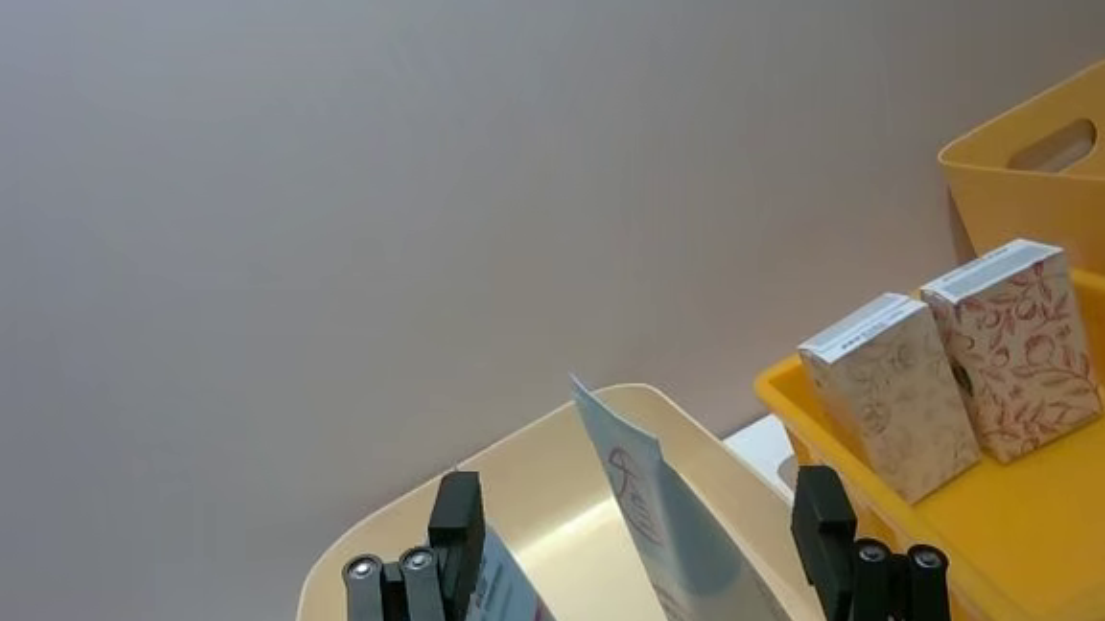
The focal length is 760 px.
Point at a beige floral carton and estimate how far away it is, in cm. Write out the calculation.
Location: (879, 368)
Endpoints: (854, 312), (940, 484)
Apparent size = √((940 - 854)² + (484 - 312)²) = 192 px
Physical size ≈ 10.3 cm
Depth = focal length · physical size / apparent size = 760 · 10.3 / 192 = 40.8 cm
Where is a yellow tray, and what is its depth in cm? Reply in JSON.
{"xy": [1084, 545], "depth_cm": 33.7}
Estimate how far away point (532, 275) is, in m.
0.483
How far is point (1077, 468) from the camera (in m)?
0.376
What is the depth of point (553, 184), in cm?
46.9
